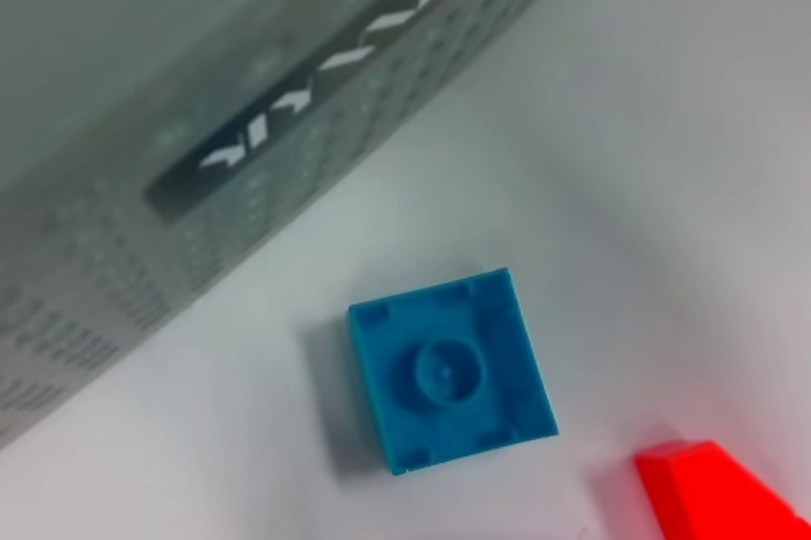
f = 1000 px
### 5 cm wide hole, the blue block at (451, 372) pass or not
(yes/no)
Yes.

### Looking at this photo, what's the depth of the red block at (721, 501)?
17.7 cm.

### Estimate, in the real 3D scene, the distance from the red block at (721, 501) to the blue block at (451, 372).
5.1 cm.

